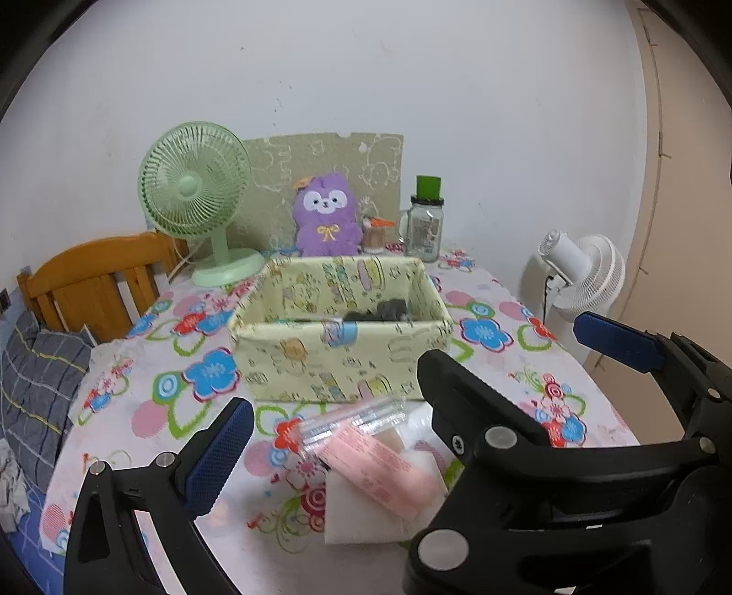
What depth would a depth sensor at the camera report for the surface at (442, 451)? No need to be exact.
About 23 centimeters.

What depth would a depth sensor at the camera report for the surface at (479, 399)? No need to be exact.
About 7 centimeters.

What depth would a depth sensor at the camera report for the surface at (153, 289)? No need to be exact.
About 62 centimeters.

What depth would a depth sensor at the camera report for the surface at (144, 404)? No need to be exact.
About 25 centimeters.

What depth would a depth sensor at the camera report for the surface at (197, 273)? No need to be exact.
About 51 centimeters.

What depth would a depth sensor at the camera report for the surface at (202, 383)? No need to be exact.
About 29 centimeters.

